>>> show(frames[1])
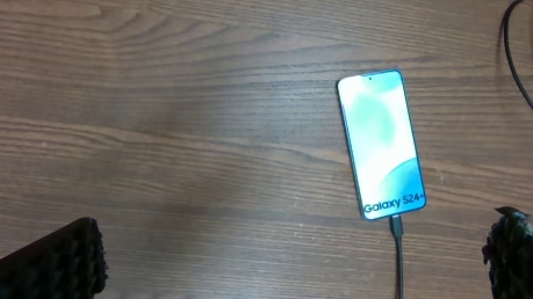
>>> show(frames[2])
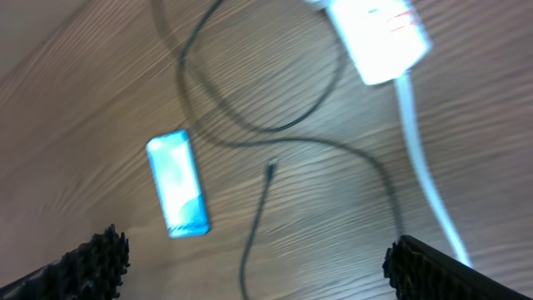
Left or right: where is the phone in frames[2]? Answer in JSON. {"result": "left"}
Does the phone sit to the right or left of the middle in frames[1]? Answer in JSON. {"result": "right"}
